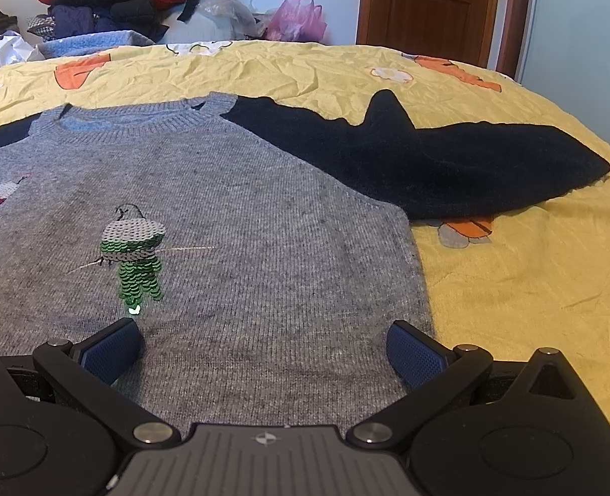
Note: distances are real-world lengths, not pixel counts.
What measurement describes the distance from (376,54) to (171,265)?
52.7 cm

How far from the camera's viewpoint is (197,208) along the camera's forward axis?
0.660 ft

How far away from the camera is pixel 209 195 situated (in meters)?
0.213

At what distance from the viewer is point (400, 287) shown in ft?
0.535

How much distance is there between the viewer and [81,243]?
0.169 metres

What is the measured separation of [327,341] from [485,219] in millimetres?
141

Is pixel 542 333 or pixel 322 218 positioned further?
pixel 322 218

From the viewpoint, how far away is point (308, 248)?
0.180m

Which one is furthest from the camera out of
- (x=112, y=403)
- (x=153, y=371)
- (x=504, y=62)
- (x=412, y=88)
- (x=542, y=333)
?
(x=504, y=62)

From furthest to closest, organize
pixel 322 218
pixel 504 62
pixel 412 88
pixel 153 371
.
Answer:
pixel 504 62
pixel 412 88
pixel 322 218
pixel 153 371

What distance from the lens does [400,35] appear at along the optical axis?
1961 millimetres

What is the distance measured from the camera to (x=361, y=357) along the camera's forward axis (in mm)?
137

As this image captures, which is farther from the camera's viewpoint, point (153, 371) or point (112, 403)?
point (153, 371)

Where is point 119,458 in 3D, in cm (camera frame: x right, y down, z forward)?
(-2.9, 3.4, 4.8)

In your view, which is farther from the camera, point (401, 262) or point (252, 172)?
point (252, 172)

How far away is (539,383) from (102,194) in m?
0.235

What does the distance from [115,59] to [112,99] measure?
19.6 cm

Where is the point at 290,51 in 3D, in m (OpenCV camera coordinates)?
(-0.015, -0.289, 0.497)

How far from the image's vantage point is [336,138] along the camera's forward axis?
0.910 ft

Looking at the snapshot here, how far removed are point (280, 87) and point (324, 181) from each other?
0.205m

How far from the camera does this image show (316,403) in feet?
0.399

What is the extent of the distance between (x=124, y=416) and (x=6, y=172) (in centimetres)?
27.5

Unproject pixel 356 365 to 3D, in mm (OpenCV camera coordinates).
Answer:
(20, 44, 134)
